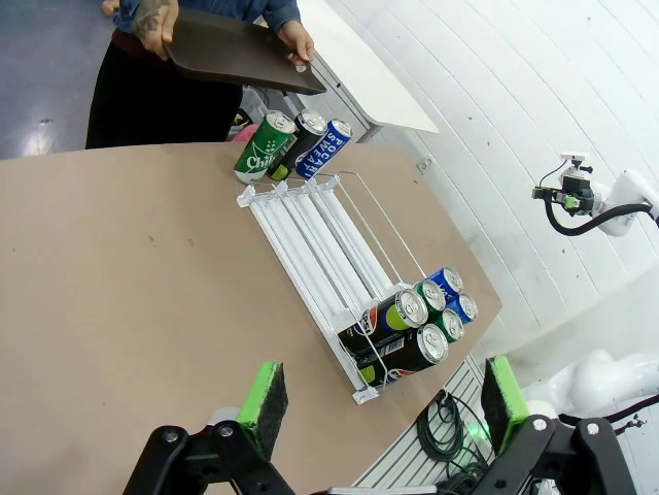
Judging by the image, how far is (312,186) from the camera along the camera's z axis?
0.71 metres

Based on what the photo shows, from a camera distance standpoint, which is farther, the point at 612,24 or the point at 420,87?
the point at 420,87

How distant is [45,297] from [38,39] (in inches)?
87.40

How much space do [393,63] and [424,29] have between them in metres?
0.30

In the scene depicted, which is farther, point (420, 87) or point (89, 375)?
point (420, 87)

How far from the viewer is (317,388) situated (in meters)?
0.51

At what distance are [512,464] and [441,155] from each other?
215.1 centimetres

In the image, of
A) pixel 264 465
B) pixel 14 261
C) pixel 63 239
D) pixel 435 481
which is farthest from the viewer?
pixel 435 481

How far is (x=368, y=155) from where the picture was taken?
953 mm

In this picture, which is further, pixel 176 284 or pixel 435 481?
pixel 435 481

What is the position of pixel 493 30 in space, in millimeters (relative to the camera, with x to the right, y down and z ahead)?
(901, -1207, 1648)

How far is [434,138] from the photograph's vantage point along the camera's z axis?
2.04 metres

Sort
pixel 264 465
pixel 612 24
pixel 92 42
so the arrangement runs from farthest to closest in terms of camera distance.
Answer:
1. pixel 92 42
2. pixel 612 24
3. pixel 264 465

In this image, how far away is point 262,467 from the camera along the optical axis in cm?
8.6

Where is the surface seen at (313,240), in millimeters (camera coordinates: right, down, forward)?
(-26, -19, 646)

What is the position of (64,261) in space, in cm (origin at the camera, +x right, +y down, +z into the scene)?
(-31.5, 1.1, 36.7)

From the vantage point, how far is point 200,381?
1.343ft

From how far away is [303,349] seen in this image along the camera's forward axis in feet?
1.73

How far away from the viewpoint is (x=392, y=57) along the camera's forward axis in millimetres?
2089

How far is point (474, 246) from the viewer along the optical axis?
2029 mm

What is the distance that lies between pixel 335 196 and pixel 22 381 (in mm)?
643

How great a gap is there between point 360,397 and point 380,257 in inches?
12.16

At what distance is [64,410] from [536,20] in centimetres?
227.9
